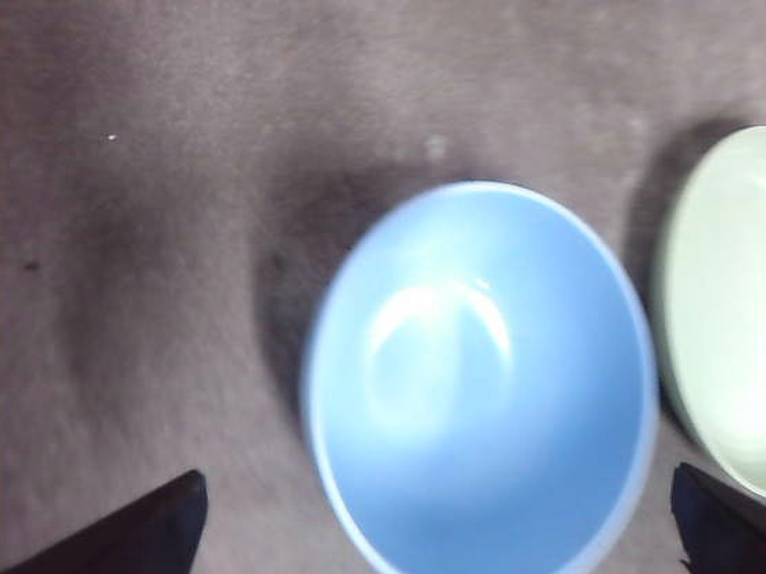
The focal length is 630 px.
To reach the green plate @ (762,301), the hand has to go right.
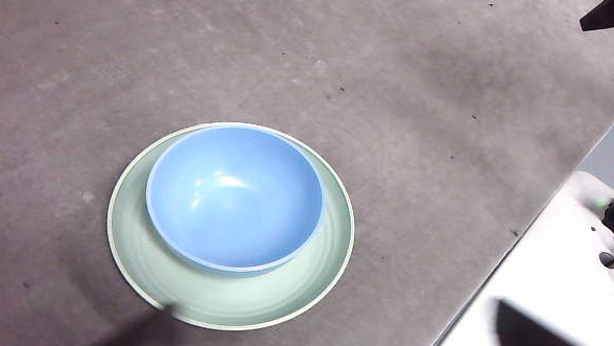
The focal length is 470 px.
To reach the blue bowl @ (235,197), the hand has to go left.
